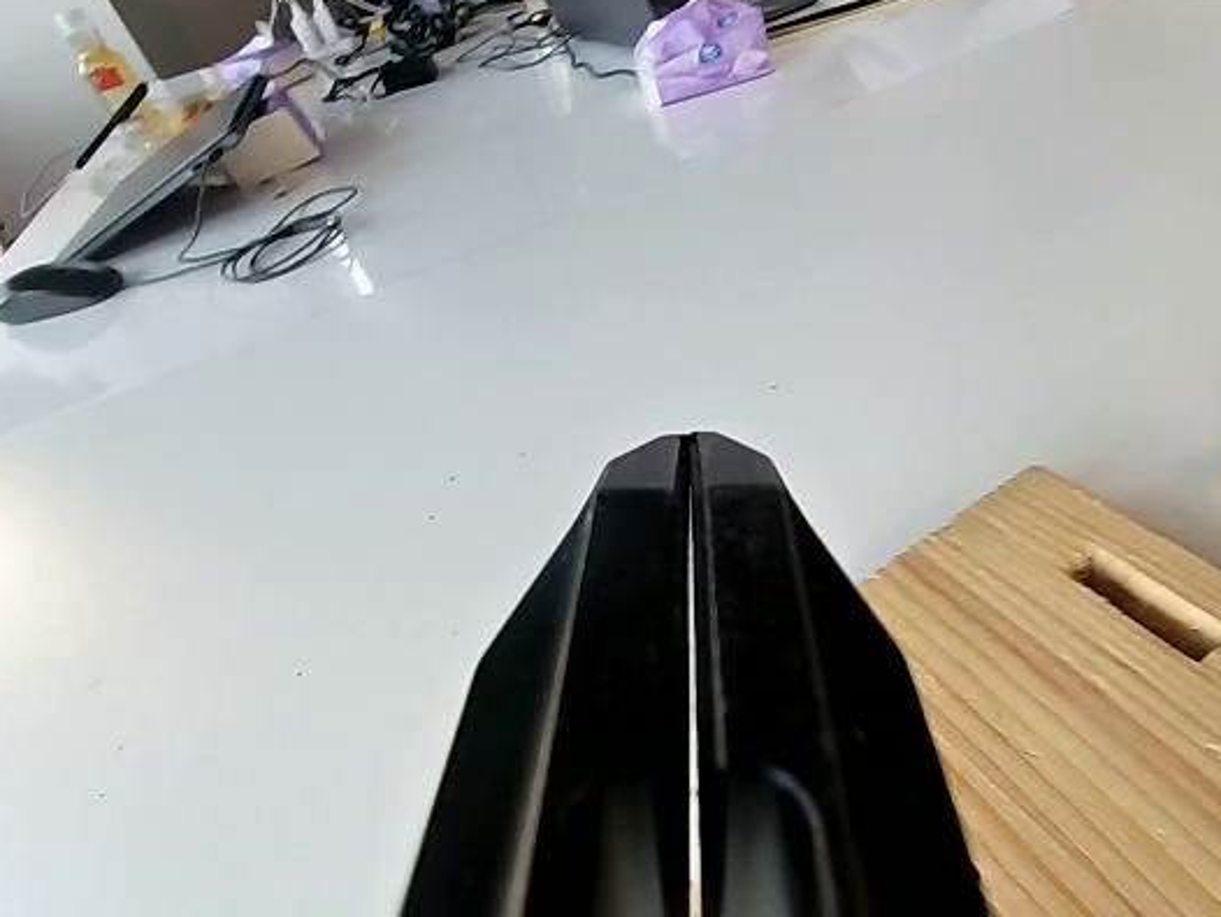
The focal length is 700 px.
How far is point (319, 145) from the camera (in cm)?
80.4
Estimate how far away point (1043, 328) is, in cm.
30.8
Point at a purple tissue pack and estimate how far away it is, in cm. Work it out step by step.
Pixel: (704, 35)
Edges: (634, 62), (762, 21)
Size in pixels = sqrt((762 - 634)^2 + (62 - 21)^2) = 134 px
True size: about 12.5 cm
Depth = focal length * true size / size in pixels = 700 * 12.5 / 134 = 65.3 cm
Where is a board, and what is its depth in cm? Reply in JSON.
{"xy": [1108, 730], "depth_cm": 15.9}
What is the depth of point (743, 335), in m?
0.351
